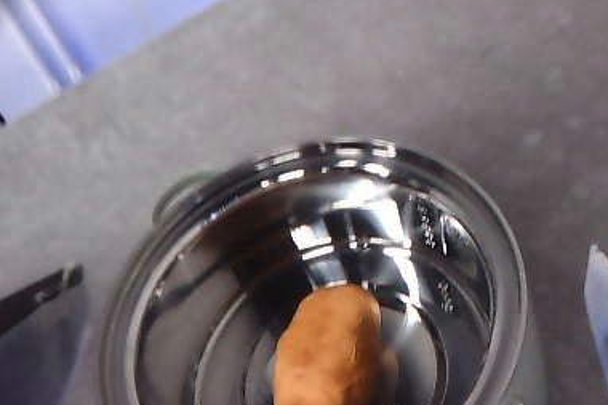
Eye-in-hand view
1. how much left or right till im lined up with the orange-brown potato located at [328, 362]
0.3 inches to the left
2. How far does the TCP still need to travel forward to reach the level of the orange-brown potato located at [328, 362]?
about 8.4 inches
